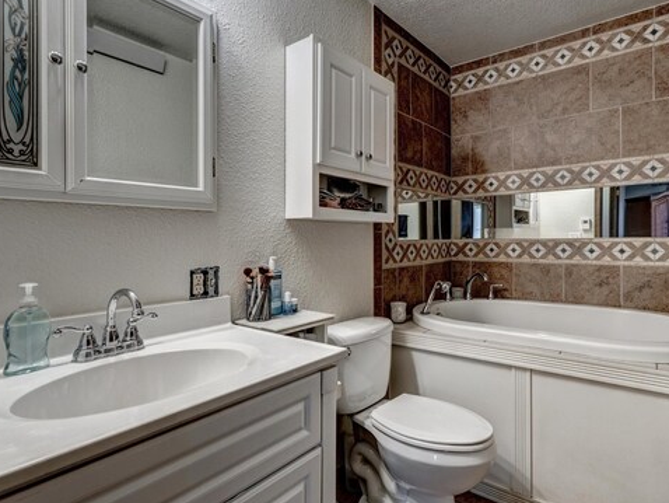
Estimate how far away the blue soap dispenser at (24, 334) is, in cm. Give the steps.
Edge pixels: (27, 282), (27, 373)
Physical span ≈ 21.8 cm
Span in pixels = 373 - 282 = 91 px
Focal length ≈ 400 px
Depth = focal length · physical span / span in pixels = 400 · 21.8 / 91 = 95.8 cm
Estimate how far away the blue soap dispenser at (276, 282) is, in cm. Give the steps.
Edge pixels: (275, 257), (277, 315)
Physical span ≈ 23.3 cm
Span in pixels = √((277 - 275)² + (315 - 257)²) = 58 px
Depth = focal length · physical span / span in pixels = 400 · 23.3 / 58 = 160.7 cm
